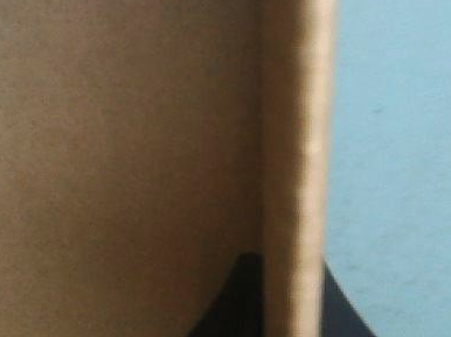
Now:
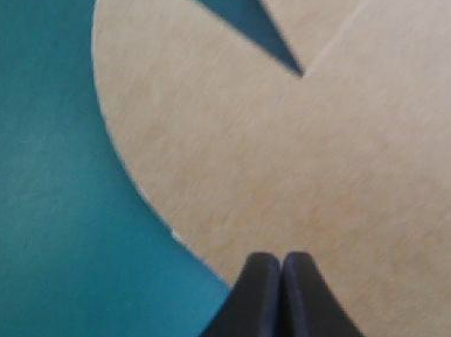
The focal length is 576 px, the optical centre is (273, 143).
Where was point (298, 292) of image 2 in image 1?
on the gripper
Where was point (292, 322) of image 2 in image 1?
on the gripper
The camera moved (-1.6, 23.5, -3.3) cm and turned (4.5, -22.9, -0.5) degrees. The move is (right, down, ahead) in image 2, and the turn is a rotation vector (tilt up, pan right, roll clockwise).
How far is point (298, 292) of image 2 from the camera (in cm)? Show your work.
In image 1: it moves with the camera, so can't triangulate
Depth by eye ≈ 10.0 cm
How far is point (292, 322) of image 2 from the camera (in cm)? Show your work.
In image 1: it moves with the camera, so can't triangulate
Depth by eye ≈ 9.2 cm
